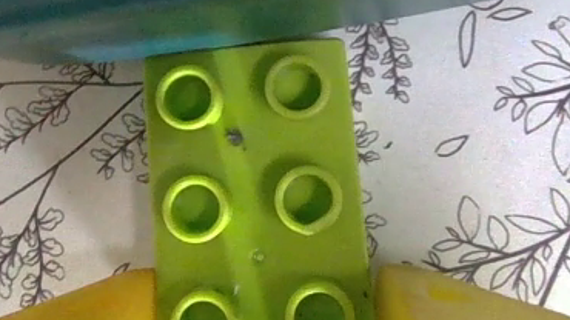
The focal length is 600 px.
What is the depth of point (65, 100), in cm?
10.4
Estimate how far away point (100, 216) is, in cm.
10.0
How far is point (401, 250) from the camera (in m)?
0.10
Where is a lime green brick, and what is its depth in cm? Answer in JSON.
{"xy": [264, 290], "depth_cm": 8.7}
